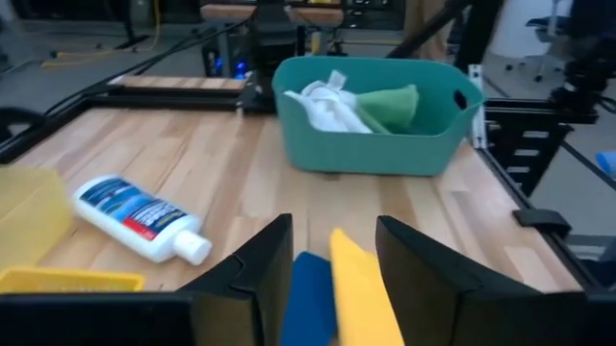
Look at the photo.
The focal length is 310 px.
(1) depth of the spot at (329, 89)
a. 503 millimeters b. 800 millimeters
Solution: a
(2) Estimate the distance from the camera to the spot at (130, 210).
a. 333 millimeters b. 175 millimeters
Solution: a
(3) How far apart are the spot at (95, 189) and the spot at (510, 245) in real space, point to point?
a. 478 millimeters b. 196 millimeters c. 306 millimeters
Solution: a
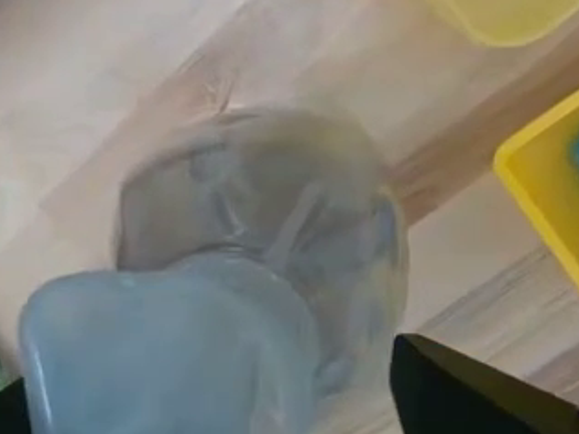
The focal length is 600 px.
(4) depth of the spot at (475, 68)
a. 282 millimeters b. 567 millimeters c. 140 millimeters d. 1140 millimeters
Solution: a
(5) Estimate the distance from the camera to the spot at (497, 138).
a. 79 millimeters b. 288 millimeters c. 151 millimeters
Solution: b
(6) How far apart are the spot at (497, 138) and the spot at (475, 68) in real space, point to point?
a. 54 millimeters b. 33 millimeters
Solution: b
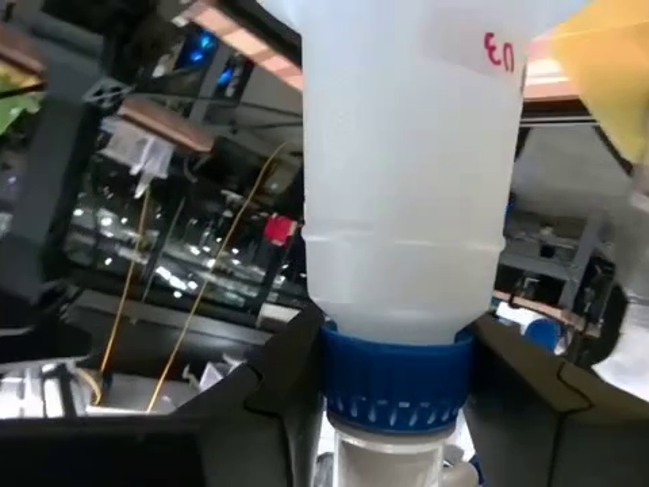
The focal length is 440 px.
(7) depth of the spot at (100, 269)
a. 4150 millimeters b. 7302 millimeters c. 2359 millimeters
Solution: a
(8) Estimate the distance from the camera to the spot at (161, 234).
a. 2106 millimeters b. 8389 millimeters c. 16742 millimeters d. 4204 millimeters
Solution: d
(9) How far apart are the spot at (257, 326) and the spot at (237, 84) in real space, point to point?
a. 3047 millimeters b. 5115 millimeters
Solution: a
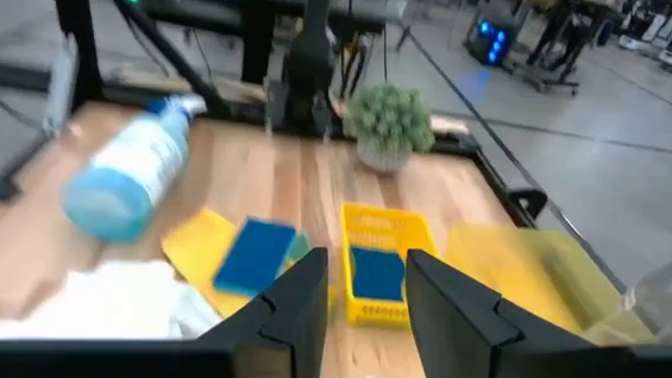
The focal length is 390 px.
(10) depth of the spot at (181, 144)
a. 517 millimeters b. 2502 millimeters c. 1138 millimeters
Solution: a
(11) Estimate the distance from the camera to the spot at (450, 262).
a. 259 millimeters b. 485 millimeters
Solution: b
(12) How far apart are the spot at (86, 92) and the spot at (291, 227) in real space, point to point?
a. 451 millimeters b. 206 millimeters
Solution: a
